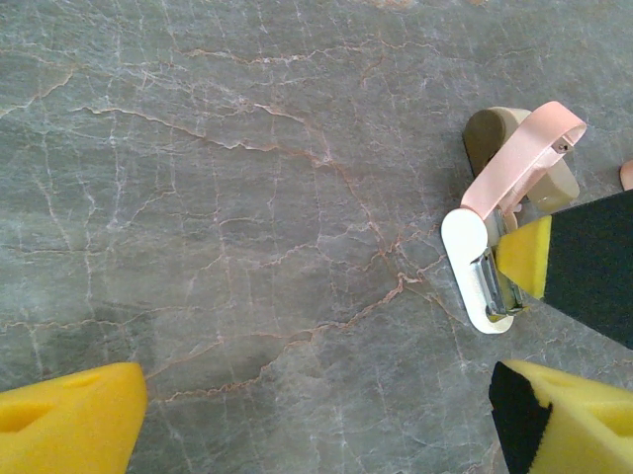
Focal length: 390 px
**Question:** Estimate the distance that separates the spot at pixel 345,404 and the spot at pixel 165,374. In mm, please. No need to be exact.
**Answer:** Somewhere around 72 mm.

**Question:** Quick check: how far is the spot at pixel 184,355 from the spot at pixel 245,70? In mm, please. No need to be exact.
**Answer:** Around 123 mm.

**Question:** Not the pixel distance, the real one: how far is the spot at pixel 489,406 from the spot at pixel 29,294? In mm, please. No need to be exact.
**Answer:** Straight line: 200 mm.

